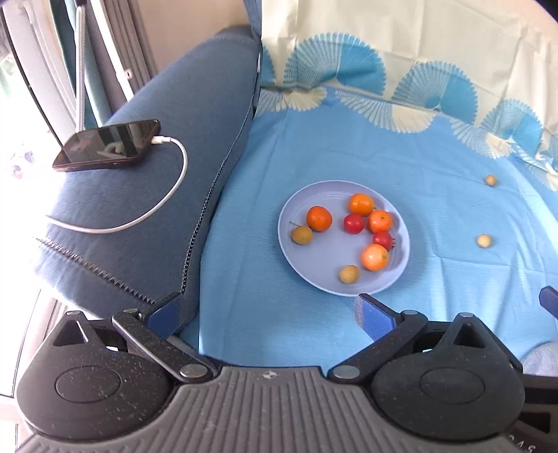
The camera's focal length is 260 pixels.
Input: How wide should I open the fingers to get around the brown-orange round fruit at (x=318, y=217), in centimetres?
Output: 3.8 cm.
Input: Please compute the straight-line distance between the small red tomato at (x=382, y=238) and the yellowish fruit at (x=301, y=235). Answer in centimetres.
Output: 11.7 cm.
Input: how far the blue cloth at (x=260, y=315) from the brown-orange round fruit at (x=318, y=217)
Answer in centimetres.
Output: 15.3 cm.
